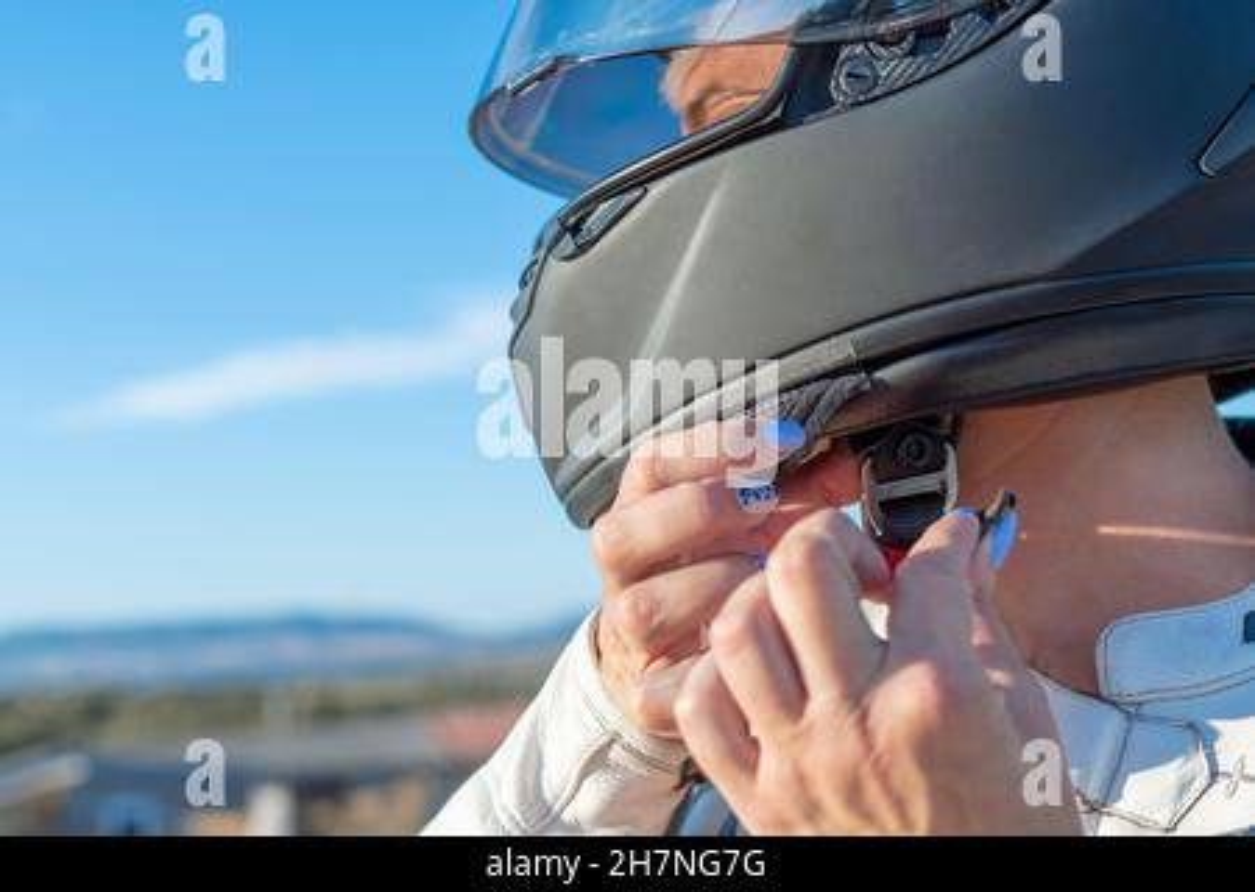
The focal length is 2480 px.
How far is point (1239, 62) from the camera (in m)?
0.653
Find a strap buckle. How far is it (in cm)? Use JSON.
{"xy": [910, 480], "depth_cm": 65.5}
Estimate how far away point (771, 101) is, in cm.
66.2
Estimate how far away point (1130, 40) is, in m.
0.650
